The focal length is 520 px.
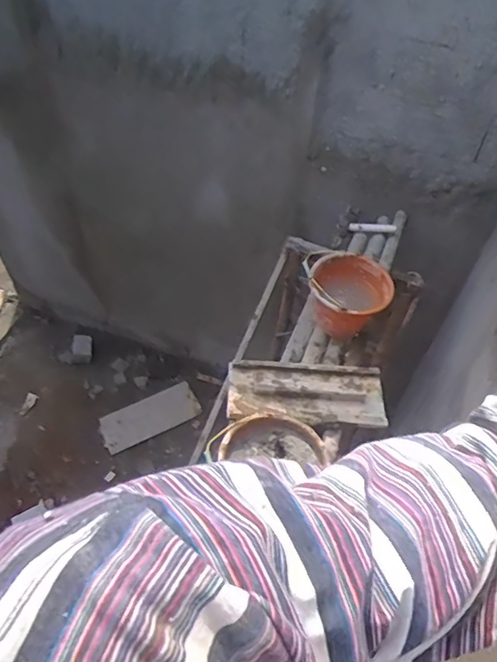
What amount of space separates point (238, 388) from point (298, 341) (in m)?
0.30

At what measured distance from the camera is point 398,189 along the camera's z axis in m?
2.38

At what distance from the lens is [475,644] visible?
0.26m

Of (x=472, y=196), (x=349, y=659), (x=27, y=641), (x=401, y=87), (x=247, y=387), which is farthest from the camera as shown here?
(x=472, y=196)

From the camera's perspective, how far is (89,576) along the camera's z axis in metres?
0.17

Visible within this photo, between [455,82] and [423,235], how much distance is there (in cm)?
69.4

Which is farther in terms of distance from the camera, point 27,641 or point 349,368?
point 349,368

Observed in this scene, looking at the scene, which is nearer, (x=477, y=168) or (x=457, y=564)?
(x=457, y=564)

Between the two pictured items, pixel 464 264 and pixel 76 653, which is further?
pixel 464 264

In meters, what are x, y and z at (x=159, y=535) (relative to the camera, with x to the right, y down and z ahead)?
(-0.032, 0.073, 0.183)

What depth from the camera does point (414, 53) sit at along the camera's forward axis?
1874 mm

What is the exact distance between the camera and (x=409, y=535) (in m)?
0.23

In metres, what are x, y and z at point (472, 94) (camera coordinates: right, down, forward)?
(0.823, -0.867, 1.897)

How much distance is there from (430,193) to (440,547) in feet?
7.45

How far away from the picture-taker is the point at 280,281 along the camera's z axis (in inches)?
91.81

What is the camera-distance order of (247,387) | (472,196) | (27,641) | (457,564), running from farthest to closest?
(472,196) > (247,387) > (457,564) > (27,641)

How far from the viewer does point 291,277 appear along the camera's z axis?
2.43 meters

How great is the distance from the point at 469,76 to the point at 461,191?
19.31 inches

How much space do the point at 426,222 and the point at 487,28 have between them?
79.8cm

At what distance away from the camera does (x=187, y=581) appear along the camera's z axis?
175mm

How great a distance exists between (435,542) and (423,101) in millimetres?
2093

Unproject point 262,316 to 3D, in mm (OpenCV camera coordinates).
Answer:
(65, -63, 2317)

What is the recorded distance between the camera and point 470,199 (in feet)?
7.34
